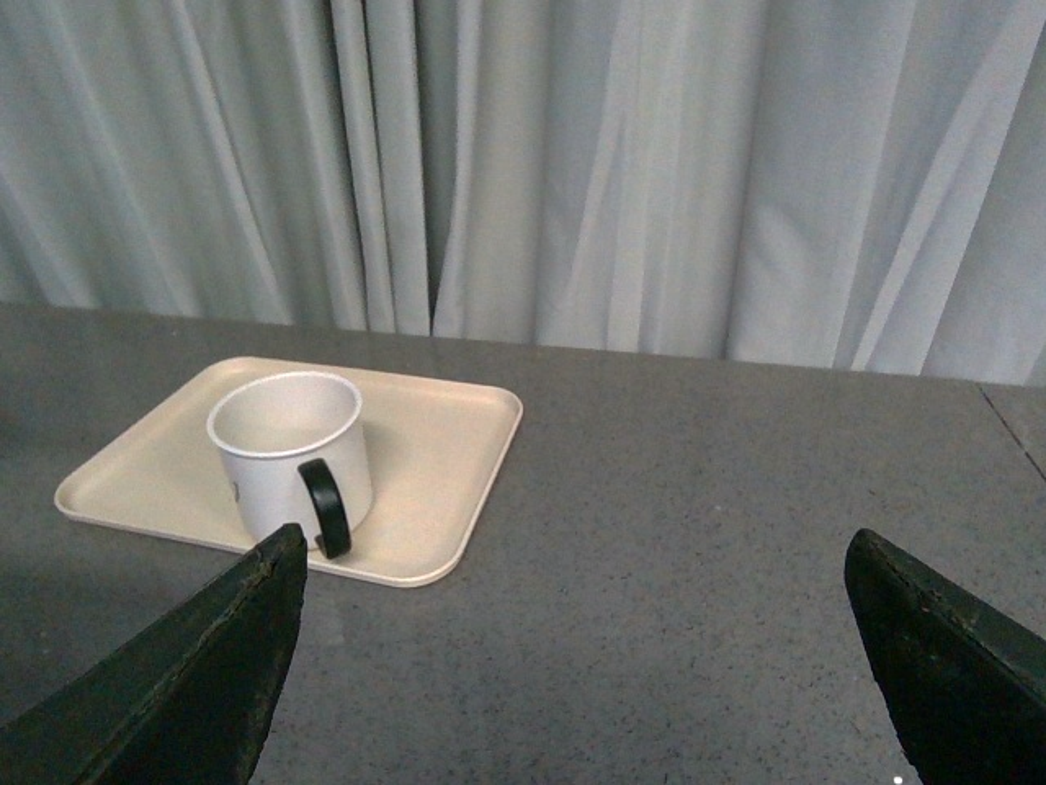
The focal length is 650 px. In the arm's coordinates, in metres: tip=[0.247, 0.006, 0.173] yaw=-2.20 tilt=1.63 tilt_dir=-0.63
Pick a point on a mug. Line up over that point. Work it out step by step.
Mug: pixel (285, 432)
Spot straight below the gripper: below the image
Gap right in the image ≈ -0.180 m
Gap up in the image ≈ 0.323 m
Image right, in the arm's axes = (cos(yaw), sin(yaw)) = (cos(-2.20), sin(-2.20)) = (-0.589, -0.808)
Image up, in the arm's axes = (-sin(yaw), cos(yaw)) = (0.808, -0.589)
Move = gap right × image right + gap up × image up = -0.180 × (-0.589, -0.808) + 0.323 × (0.808, -0.589) = (0.367, -0.045) m
Target = tip + move = (0.247, 0.006) + (0.367, -0.045) = (0.614, -0.039) m
Distance to move = √(0.367² + (-0.045)²) = 0.370 m
Lined up to begin with (within 0.02 m)? 0.370 ≥ 0.02, so no
